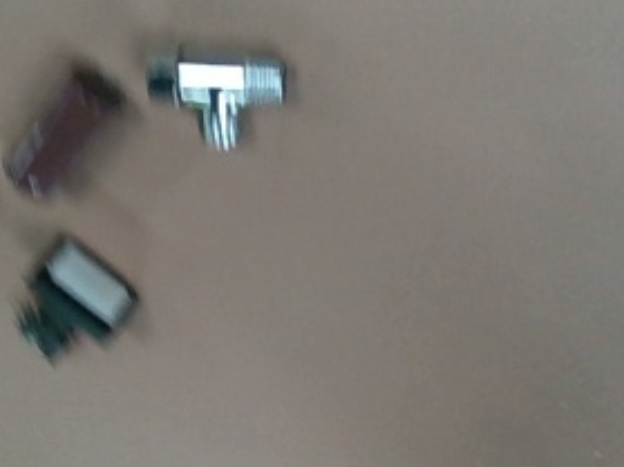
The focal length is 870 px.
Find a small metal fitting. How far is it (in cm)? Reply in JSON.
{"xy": [206, 83], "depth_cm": 36.0}
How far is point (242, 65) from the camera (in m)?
0.36
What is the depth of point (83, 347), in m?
0.47
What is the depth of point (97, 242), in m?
0.43
